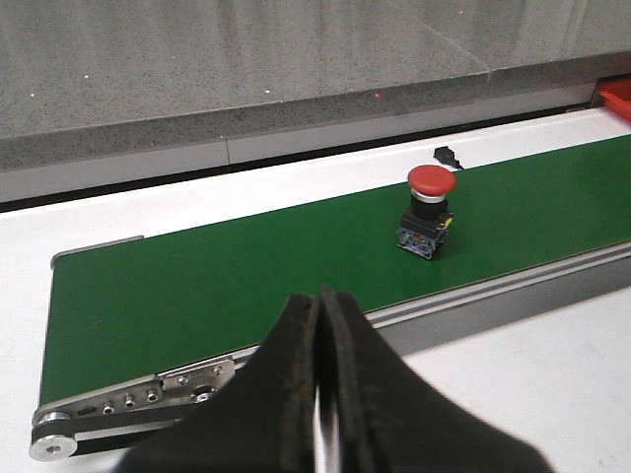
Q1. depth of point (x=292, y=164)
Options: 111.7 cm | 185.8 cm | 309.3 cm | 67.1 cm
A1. 67.1 cm

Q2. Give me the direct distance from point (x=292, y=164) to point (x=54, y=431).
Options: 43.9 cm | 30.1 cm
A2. 43.9 cm

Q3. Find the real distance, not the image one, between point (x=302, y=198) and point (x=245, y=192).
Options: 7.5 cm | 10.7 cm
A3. 7.5 cm

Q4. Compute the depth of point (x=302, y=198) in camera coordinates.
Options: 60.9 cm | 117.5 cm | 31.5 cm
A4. 60.9 cm

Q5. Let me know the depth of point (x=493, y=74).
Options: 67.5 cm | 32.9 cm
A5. 67.5 cm

